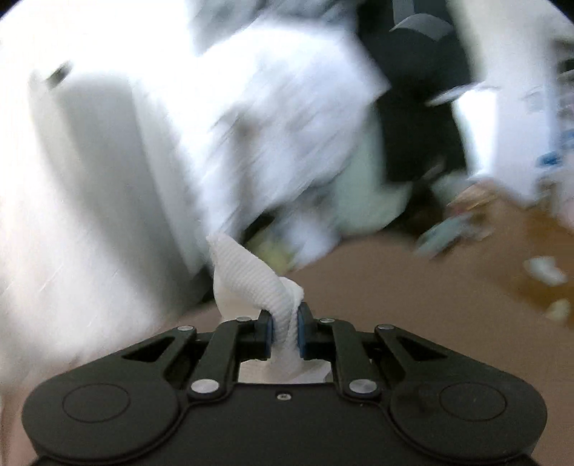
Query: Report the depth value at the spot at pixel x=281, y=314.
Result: 12.0 cm.
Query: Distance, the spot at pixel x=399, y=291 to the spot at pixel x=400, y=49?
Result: 82.8 cm.
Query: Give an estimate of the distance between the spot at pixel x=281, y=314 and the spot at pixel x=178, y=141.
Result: 64.2 cm.
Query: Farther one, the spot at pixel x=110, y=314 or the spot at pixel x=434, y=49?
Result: The spot at pixel x=434, y=49.
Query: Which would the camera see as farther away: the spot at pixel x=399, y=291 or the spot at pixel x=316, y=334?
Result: The spot at pixel x=399, y=291.
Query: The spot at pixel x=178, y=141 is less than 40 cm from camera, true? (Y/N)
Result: N.
